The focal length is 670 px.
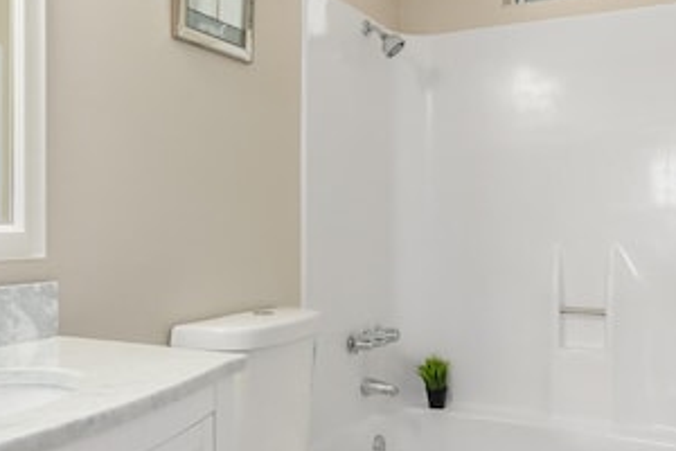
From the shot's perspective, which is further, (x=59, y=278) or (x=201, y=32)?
(x=201, y=32)

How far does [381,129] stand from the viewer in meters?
2.88

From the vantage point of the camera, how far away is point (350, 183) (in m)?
2.64

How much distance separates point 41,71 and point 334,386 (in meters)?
1.54

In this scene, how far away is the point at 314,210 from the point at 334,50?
62cm

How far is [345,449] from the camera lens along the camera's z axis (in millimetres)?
2487

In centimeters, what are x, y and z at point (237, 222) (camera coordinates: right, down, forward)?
(-30, -1, 203)

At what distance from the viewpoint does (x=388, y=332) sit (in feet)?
9.10

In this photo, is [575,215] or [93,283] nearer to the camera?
[93,283]

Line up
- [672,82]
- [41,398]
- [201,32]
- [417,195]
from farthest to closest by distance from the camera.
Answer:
[417,195] → [672,82] → [201,32] → [41,398]

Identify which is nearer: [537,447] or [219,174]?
[219,174]

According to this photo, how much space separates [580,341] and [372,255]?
0.90m

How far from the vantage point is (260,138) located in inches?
83.6

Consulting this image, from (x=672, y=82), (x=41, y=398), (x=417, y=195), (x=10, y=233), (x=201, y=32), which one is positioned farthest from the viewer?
(x=417, y=195)

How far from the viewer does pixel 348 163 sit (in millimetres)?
2629

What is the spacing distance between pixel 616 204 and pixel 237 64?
157 centimetres

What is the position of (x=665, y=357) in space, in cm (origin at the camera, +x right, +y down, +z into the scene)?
(124, 50, 252)

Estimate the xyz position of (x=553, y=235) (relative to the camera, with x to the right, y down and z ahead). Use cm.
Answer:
(89, 4, 274)

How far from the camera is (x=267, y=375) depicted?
1756mm

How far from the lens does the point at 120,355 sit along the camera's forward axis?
1.26 m

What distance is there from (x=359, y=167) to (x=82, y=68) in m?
1.36

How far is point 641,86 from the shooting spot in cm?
256

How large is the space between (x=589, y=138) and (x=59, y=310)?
2.08 m
